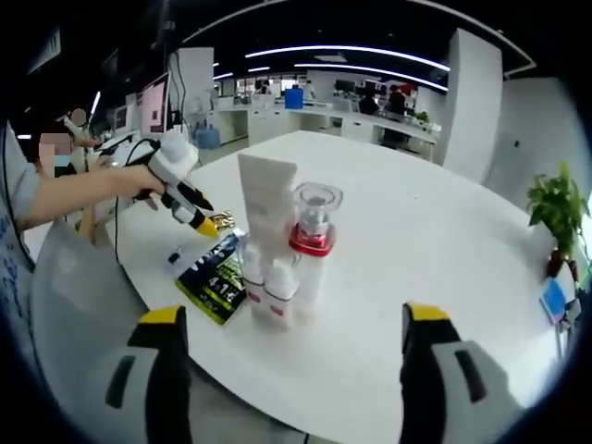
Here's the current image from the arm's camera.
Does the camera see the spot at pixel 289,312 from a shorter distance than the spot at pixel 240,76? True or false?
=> true
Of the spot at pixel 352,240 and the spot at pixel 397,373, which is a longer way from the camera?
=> the spot at pixel 352,240
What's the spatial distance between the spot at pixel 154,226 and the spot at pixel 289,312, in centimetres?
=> 37.4cm
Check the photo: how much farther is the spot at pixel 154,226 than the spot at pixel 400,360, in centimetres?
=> 19.7cm
